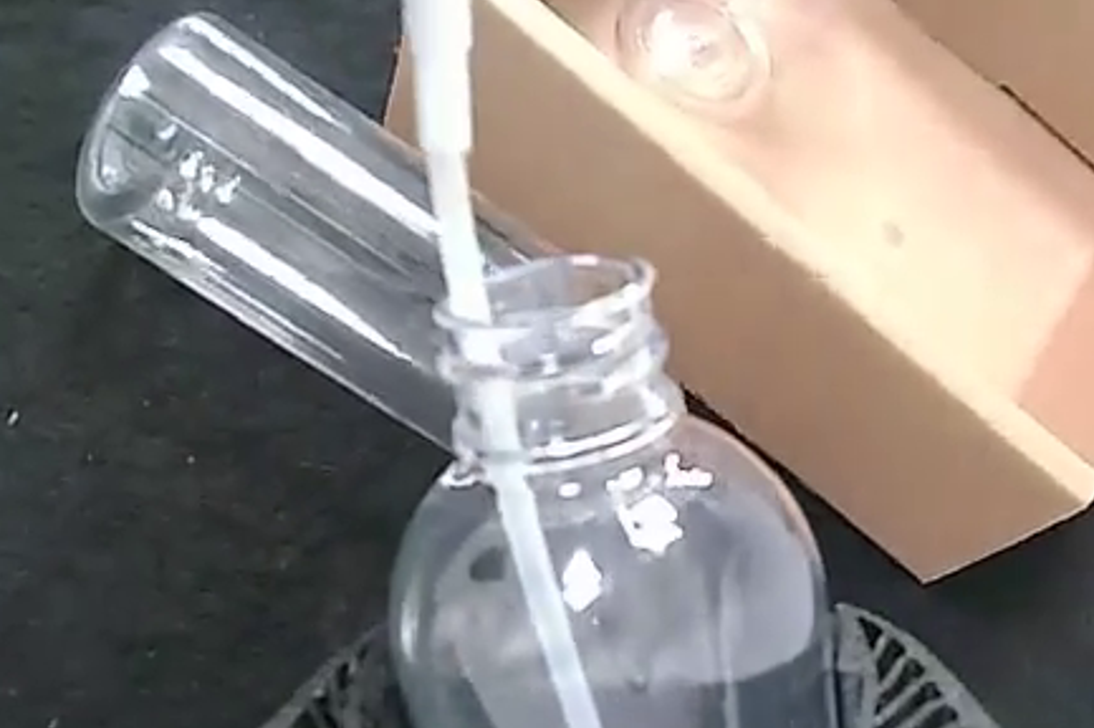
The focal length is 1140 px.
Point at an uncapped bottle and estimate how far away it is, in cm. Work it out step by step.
Pixel: (279, 193)
Opposite edges: (243, 321), (371, 122)
Span in the image = √((371 - 243)² + (321 - 122)²) = 237 px
Physical span ≈ 4.3 cm
Distance from the camera = focal length × physical span / span in the image = 1140 × 4.3 / 237 = 20.7 cm
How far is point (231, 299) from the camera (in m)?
0.209
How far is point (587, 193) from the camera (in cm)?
22.3
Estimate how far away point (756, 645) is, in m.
0.122
